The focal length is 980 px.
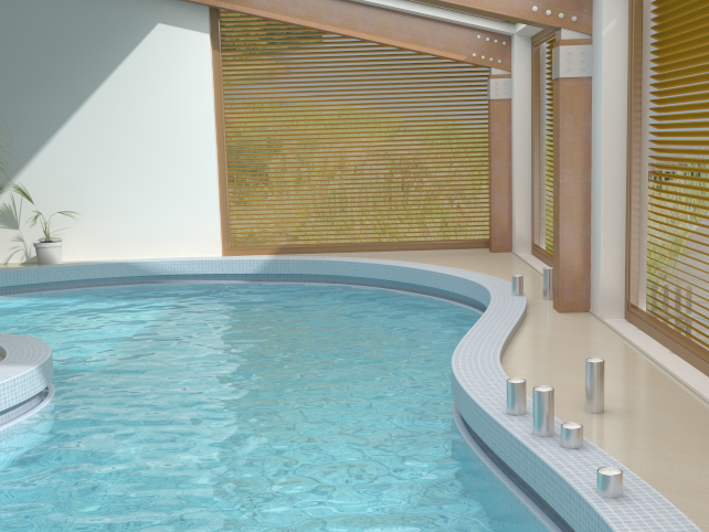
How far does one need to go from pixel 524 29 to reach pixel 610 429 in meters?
8.43

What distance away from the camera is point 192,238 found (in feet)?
48.0

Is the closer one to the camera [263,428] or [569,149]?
[263,428]

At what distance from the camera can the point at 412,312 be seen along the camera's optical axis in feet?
36.2

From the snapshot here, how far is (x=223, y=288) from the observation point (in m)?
13.3

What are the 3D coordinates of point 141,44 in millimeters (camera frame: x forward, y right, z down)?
(14267, -3086, -3209)

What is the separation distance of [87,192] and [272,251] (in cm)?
287

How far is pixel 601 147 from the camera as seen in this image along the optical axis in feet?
28.7

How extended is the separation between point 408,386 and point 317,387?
72cm

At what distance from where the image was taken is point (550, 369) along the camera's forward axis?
712cm

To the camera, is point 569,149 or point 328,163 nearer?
point 569,149

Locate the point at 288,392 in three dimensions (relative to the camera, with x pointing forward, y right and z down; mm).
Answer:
(7695, -519, 998)

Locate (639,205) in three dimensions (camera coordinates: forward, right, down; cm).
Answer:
(873, 253, -53)

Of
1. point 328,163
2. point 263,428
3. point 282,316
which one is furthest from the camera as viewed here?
point 328,163

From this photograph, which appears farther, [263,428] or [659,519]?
[263,428]

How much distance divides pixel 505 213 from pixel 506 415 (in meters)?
8.76

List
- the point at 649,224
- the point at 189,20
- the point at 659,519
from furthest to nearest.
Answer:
1. the point at 649,224
2. the point at 189,20
3. the point at 659,519

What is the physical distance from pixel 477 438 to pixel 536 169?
7890 millimetres

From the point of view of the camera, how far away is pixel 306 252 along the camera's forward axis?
1479 cm

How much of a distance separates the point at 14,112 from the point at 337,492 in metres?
10.8

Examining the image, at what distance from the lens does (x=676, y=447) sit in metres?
5.28

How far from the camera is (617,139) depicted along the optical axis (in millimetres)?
8750

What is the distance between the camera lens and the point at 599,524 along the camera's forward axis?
419cm
